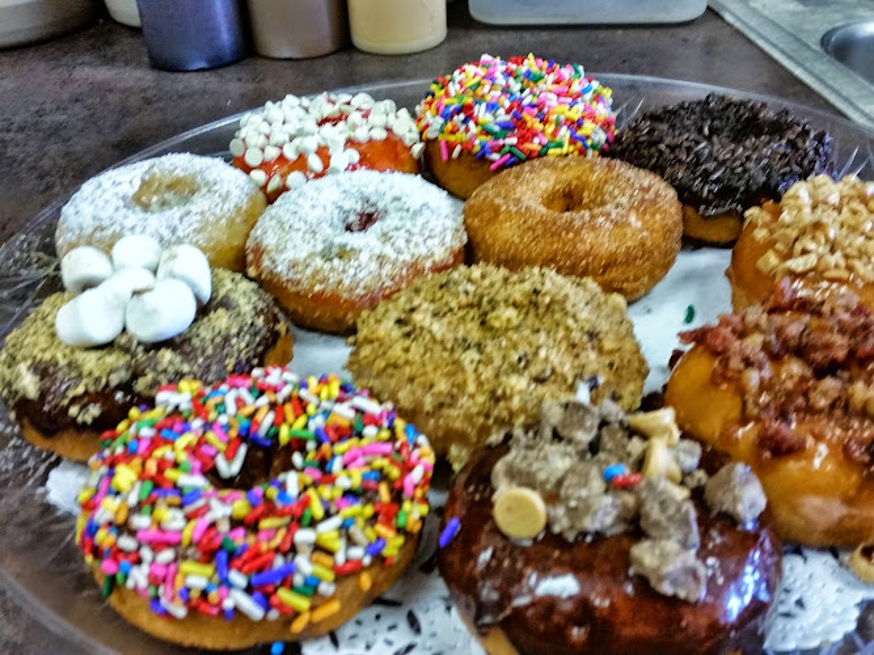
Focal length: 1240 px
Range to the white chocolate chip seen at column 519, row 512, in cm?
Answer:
Roughly 29.2 centimeters
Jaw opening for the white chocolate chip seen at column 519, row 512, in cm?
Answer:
Roughly 1.3 centimeters
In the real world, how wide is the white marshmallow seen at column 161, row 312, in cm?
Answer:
Roughly 1.5 centimeters
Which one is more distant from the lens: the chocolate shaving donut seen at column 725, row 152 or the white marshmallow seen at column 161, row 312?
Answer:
The chocolate shaving donut
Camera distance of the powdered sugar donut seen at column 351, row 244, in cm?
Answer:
Roughly 39.3 centimeters
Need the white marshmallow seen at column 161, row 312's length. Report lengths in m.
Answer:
Roughly 0.021 meters
